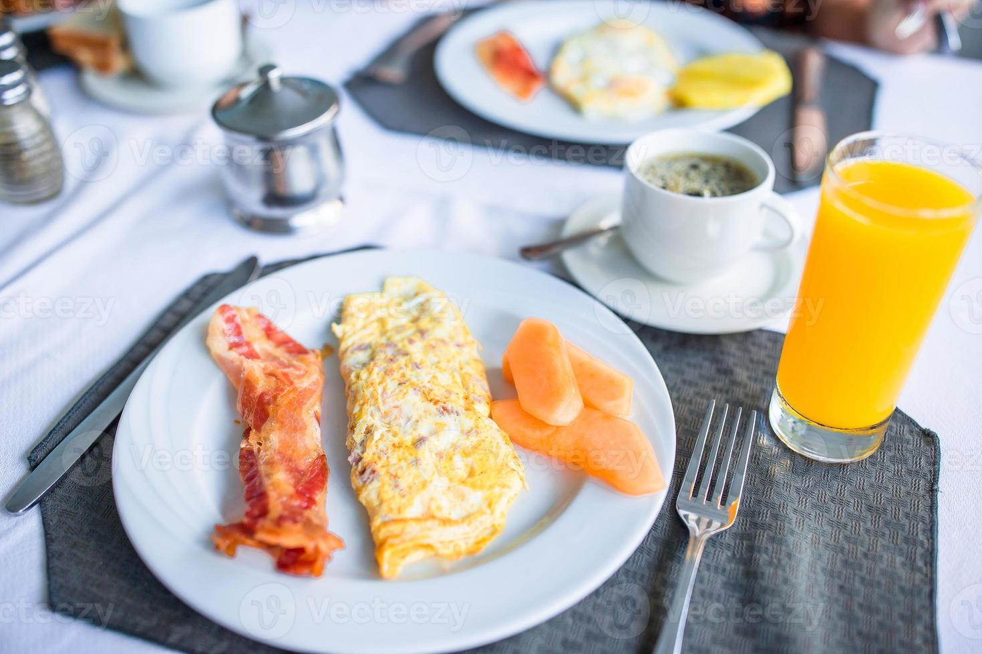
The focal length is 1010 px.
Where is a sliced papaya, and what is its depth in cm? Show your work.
Pixel: (587, 445)
Edge pixels: (491, 410), (664, 478)
Size in the image = sqrt((664 - 491)^2 + (478 - 410)^2) = 186 px
Real size ≈ 9.1 cm
Distance = focal length * real size / size in the image = 1010 * 9.1 / 186 = 49.4 cm
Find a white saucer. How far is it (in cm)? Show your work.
Pixel: (673, 300)
Edge pixels: (563, 257), (793, 304)
Size in the image = sqrt((793 - 563)^2 + (304 - 257)^2) = 235 px
Real size ≈ 14.2 cm
Distance = focal length * real size / size in the image = 1010 * 14.2 / 235 = 61.0 cm
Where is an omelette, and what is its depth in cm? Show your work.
Pixel: (420, 428)
Edge pixels: (391, 277), (449, 557)
Size in the image = sqrt((449 - 391)^2 + (557 - 277)^2) = 286 px
Real size ≈ 14.3 cm
Distance = focal length * real size / size in the image = 1010 * 14.3 / 286 = 50.5 cm
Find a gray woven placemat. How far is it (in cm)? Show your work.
Pixel: (474, 129)
Edge pixels: (368, 114), (871, 114)
Size in the image = 871 - 368 = 503 px
Real size ≈ 39.0 cm
Distance = focal length * real size / size in the image = 1010 * 39.0 / 503 = 78.3 cm
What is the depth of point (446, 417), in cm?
51.1
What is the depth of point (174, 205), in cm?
70.7
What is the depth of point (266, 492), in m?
0.471
